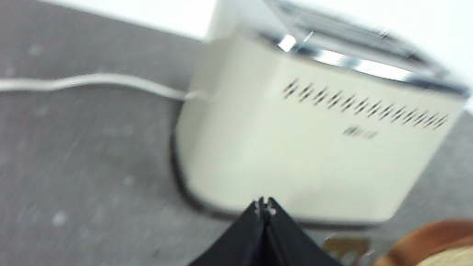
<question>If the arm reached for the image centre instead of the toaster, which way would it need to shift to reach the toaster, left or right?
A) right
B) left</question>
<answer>A</answer>
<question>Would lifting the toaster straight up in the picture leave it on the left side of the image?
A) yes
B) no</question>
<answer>B</answer>
